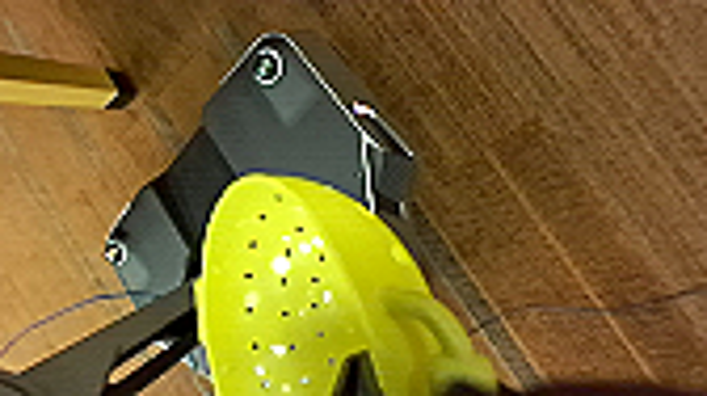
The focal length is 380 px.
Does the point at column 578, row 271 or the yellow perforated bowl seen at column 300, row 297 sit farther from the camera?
The farther one is the point at column 578, row 271.

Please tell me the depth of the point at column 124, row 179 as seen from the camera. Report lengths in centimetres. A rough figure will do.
Looks like 119 cm.

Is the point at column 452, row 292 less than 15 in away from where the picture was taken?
No.

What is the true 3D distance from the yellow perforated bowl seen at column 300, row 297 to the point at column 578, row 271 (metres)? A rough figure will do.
Roughly 0.77 m in a straight line.

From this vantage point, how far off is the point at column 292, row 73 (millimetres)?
I'd say 592 mm.

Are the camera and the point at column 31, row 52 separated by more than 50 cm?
Yes.

